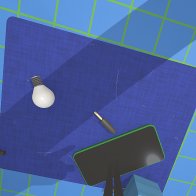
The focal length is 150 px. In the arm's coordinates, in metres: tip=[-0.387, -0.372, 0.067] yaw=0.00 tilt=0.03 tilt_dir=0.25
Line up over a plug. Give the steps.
Plug: pixel (106, 123)
Spot straight below the gripper: (112, 126)
Offset right in the picture ≈ -0.010 m
Offset up in the picture ≈ 0.006 m
Picture right, in the arm's axes = (cos(yaw), sin(yaw)) = (cos(0.00), sin(0.00)) = (1.000, 0.000)
Picture up, in the arm's axes = (-sin(yaw), cos(yaw)) = (0.000, 1.000)
Move = offset right * picture right + offset up * picture up = -0.010 * (1.000, 0.000) + 0.006 * (0.000, 1.000) = (-0.010, 0.006) m
Target = tip + move = (-0.387, -0.372) + (-0.010, 0.006) = (-0.397, -0.366) m
Length of the move = sqrt((-0.010)^2 + 0.006^2) = 0.012 m
Lined up to begin with (within 0.02 m)? 0.012 < 0.02, so yes
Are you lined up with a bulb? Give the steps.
Bulb: pixel (41, 93)
Spot straight below the gripper: (112, 126)
Offset right in the picture ≈ -0.102 m
Offset up in the picture ≈ 0.057 m
Picture right, in the arm's axes = (cos(yaw), sin(yaw)) = (cos(0.00), sin(0.00)) = (1.000, 0.000)
Picture up, in the arm's axes = (-sin(yaw), cos(yaw)) = (0.000, 1.000)
Move = offset right * picture right + offset up * picture up = -0.102 * (1.000, 0.000) + 0.057 * (0.000, 1.000) = (-0.102, 0.057) m
Target = tip + move = (-0.387, -0.372) + (-0.102, 0.057) = (-0.489, -0.315) m
Length of the move = sqrt((-0.102)^2 + 0.057^2) = 0.117 m
Lined up (within 0.02 m)? 0.117 >= 0.02, so no
